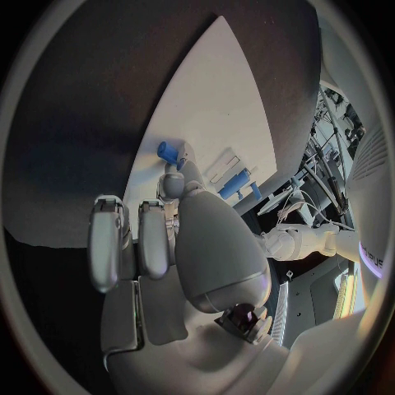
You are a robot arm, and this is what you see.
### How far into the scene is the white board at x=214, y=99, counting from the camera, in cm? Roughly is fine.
Around 9 cm.

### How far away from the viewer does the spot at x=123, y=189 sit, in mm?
I'd estimate 138 mm.

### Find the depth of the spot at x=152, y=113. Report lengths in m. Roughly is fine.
Roughly 0.08 m.

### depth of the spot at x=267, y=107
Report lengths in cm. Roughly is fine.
Depth: 12 cm.

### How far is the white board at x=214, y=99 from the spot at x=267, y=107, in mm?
They're about 90 mm apart.

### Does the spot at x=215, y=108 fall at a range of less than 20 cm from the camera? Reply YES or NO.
YES

